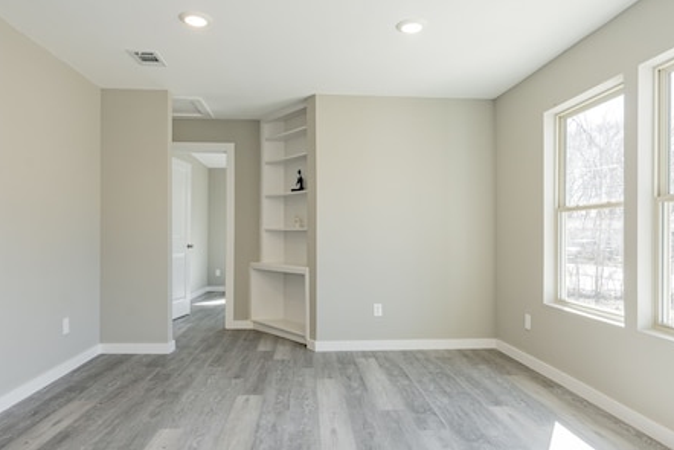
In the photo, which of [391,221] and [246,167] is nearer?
[391,221]

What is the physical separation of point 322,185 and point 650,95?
101 inches

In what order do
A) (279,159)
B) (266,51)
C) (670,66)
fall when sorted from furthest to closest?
(279,159) → (266,51) → (670,66)

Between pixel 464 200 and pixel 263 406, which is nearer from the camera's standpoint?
pixel 263 406

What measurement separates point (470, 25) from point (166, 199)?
9.50ft

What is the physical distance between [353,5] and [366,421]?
7.90ft

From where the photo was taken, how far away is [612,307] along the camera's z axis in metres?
2.87

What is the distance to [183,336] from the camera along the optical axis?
4774mm

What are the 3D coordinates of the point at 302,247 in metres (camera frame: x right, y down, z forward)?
(-0.38, 0.26, 4.89)

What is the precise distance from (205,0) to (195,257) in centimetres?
580

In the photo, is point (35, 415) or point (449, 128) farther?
point (449, 128)

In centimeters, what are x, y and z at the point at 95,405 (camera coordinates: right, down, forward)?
(-154, 115, 281)

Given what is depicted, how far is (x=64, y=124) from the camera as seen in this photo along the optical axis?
3.54 m

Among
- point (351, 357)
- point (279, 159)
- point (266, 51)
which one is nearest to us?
point (266, 51)

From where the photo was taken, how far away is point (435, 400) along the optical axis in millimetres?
2883

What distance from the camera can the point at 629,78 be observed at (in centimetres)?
261

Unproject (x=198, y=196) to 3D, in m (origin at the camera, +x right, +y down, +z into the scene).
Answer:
(-2.46, -0.51, 7.96)

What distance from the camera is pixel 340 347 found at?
4.17 metres

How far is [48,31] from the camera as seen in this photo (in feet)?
9.72

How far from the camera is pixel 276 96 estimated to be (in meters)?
4.31

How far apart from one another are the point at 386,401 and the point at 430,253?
69.9 inches

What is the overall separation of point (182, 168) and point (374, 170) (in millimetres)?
2938

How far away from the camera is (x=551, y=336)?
337cm
